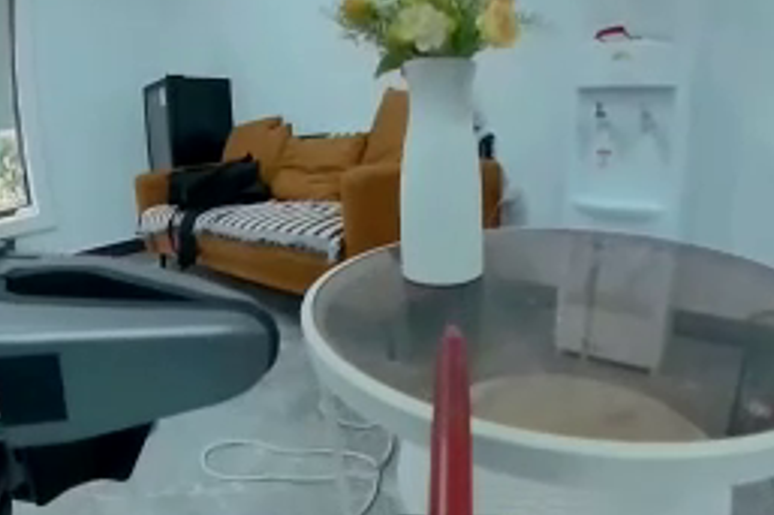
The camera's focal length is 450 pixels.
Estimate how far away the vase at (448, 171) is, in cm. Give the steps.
Physical size ~ 8.0 cm
Edge pixels: (402, 171), (477, 171)
Size in pixels = 477 - 402 = 75 px
Distance from the camera = focal length * physical size / size in pixels = 450 * 8.0 / 75 = 48.0 cm
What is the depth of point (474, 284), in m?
0.517
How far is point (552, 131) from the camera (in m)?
1.476
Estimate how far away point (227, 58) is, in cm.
240.6
